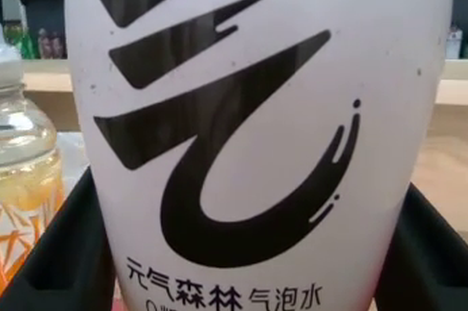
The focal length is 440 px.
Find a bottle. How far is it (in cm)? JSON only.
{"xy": [264, 133], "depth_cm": 6.3}
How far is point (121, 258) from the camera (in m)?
0.087
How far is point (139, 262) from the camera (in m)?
0.081
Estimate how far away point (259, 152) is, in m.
0.065
